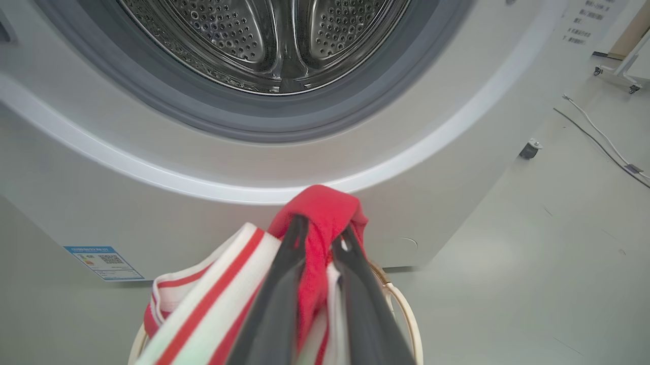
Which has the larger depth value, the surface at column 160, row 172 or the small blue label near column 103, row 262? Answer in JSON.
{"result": "small blue label near column 103, row 262"}
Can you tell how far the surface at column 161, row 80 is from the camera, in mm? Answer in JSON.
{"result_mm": 197}
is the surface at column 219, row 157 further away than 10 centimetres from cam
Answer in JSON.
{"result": true}
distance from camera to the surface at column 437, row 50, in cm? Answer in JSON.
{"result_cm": 19.6}
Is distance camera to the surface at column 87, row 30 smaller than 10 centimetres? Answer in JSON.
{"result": false}
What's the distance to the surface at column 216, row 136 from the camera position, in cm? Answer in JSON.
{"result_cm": 23.7}
